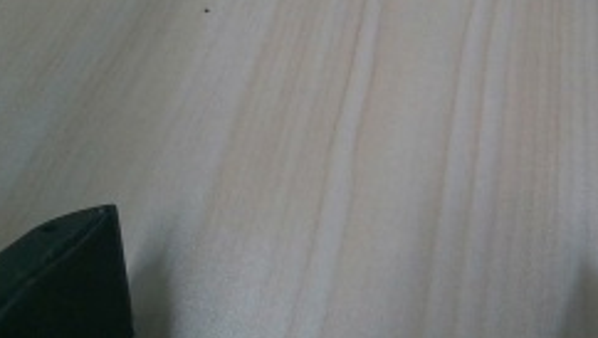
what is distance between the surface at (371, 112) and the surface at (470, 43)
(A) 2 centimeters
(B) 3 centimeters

B

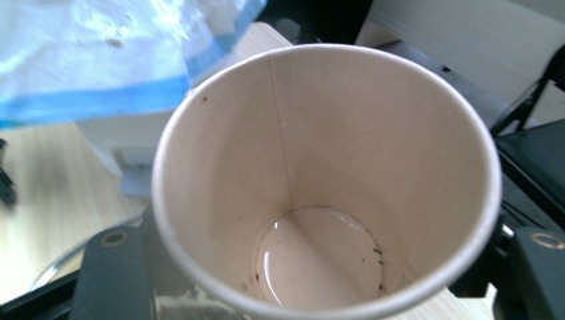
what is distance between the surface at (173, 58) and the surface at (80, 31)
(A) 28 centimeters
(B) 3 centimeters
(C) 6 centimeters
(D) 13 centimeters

C

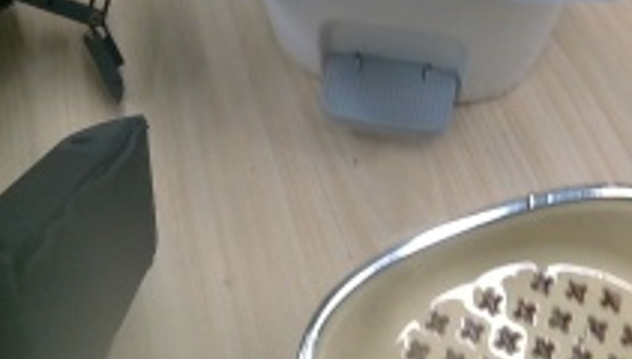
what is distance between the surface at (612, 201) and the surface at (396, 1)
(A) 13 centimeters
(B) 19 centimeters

A

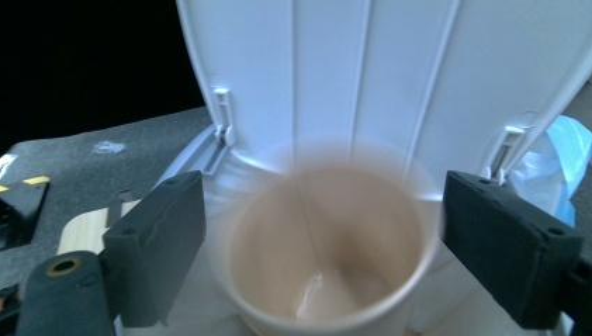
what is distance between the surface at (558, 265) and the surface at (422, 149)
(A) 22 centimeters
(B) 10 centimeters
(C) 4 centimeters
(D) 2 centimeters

B

